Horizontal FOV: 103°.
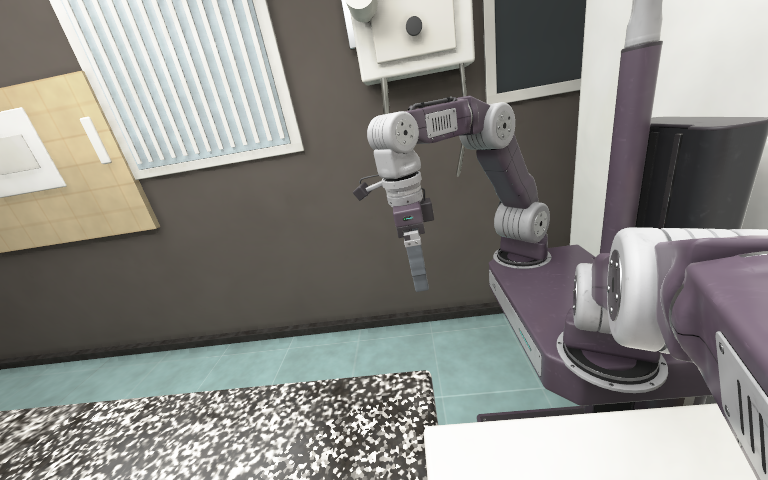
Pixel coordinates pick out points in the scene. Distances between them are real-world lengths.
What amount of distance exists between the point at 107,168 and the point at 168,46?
2.515 feet

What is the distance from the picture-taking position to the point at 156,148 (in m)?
1.635

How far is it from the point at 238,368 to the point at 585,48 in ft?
7.491

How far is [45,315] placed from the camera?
214.5 centimetres

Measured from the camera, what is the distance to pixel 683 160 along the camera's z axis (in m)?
0.498

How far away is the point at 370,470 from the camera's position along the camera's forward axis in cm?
37.2

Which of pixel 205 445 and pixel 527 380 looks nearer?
pixel 205 445

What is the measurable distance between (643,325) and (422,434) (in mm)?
311

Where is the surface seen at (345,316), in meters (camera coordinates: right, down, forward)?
(-0.259, 0.514, 2.053)

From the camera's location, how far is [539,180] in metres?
1.662

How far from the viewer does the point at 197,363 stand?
78.15 inches

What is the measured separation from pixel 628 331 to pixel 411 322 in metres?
1.849

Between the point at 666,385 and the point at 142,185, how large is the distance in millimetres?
2298

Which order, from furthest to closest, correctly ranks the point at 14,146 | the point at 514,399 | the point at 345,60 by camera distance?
the point at 14,146 > the point at 345,60 > the point at 514,399

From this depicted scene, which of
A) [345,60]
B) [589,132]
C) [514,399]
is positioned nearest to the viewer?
[589,132]

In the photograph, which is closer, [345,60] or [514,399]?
[514,399]

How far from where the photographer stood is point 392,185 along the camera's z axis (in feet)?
1.686

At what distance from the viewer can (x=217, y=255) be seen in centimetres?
191.2

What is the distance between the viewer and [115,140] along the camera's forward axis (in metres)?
1.636

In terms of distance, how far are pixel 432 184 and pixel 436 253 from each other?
1.388 feet

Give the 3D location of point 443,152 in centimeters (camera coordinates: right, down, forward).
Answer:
(31.6, -46.5, 162.4)

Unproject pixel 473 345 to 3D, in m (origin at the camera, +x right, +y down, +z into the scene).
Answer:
(0.507, 0.597, 1.730)

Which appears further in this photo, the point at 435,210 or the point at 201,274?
the point at 201,274
